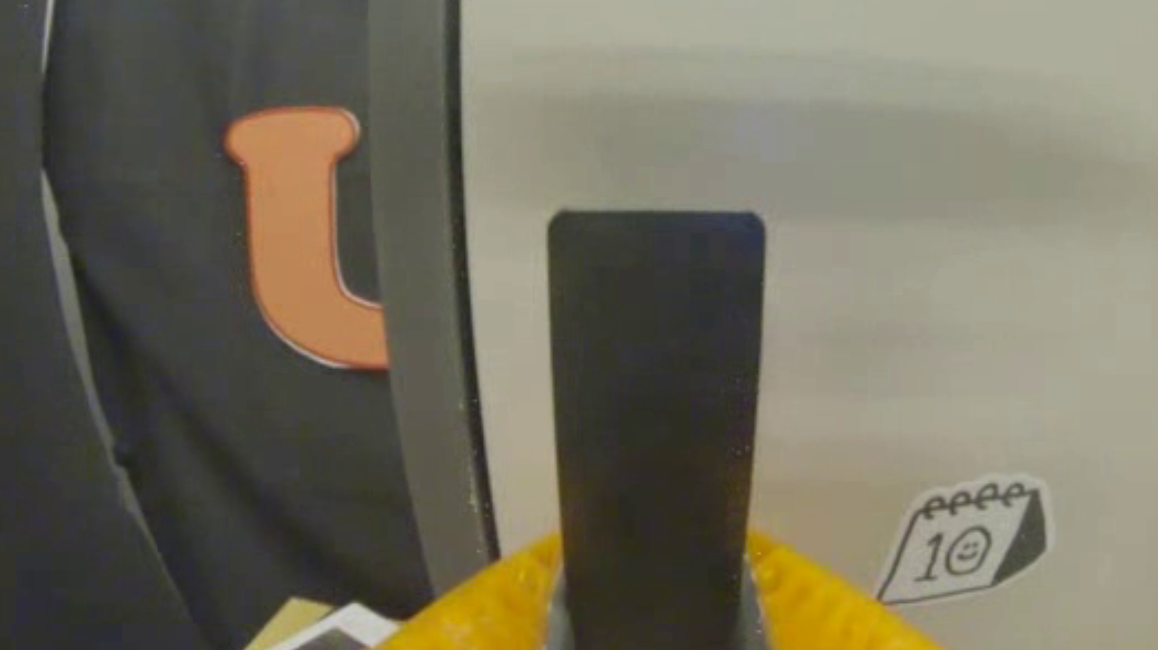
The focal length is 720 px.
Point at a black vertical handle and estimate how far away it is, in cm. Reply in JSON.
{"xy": [653, 269], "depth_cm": 10.3}
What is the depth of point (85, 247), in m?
0.656
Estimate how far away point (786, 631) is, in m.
0.098
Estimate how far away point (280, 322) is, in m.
0.678
